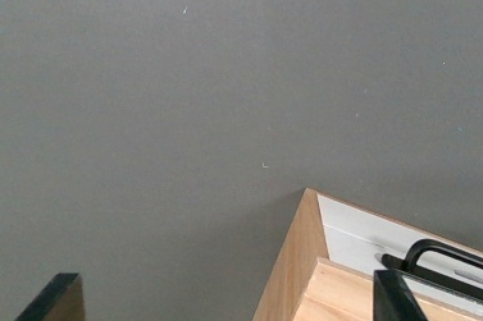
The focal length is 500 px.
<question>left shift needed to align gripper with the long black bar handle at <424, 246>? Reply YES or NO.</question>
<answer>NO</answer>
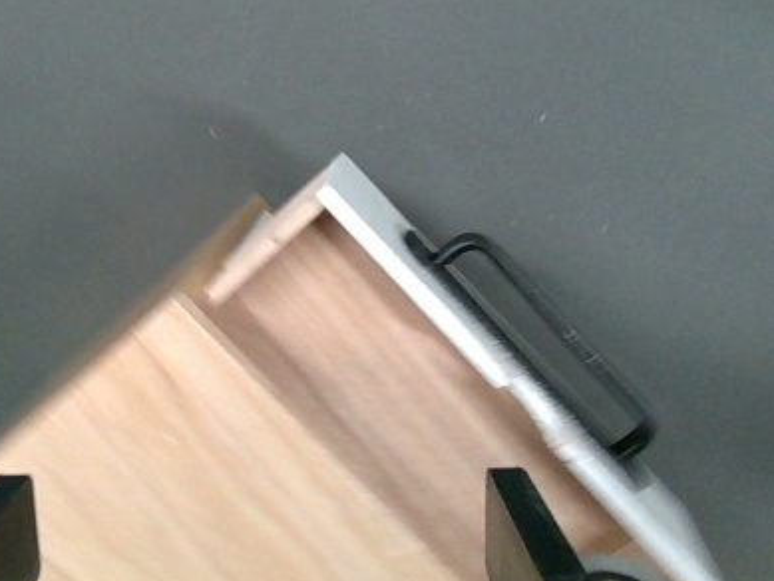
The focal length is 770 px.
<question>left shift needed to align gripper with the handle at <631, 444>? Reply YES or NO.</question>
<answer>NO</answer>
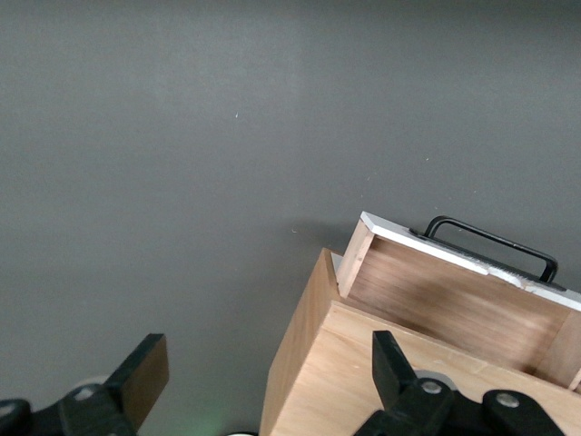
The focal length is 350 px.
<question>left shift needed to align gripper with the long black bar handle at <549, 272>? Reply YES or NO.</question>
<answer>NO</answer>
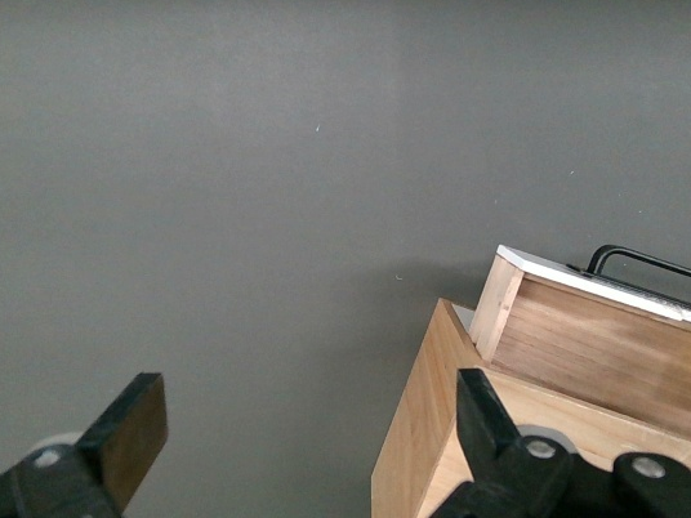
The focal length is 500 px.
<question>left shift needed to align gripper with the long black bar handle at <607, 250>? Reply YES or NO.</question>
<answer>NO</answer>
